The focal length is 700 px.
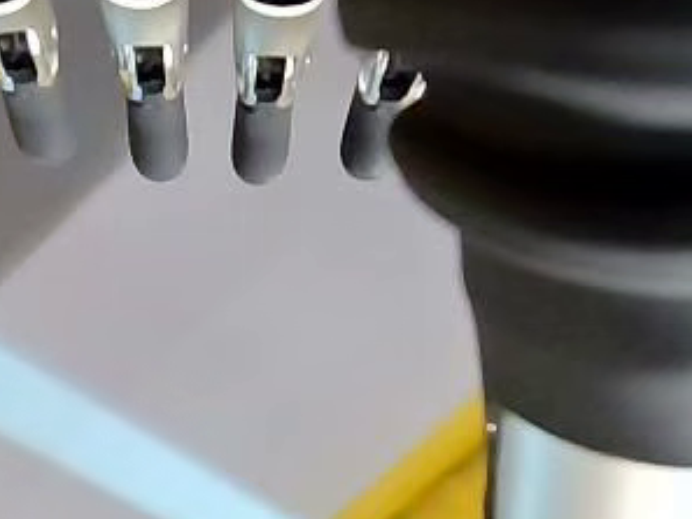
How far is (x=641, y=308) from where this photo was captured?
9.2 centimetres

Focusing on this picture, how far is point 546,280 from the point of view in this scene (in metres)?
0.086

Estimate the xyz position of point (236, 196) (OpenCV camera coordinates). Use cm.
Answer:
(-13.3, -7.5, 83.8)

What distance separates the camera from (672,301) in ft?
0.290

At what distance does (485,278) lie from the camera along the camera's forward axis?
94mm

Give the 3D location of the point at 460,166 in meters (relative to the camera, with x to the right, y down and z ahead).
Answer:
(0.014, -0.011, 0.093)

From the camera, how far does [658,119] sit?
0.075 m

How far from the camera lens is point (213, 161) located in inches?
31.81

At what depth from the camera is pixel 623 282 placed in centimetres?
8.3

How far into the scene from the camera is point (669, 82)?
0.236ft

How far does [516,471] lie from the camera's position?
0.435 feet
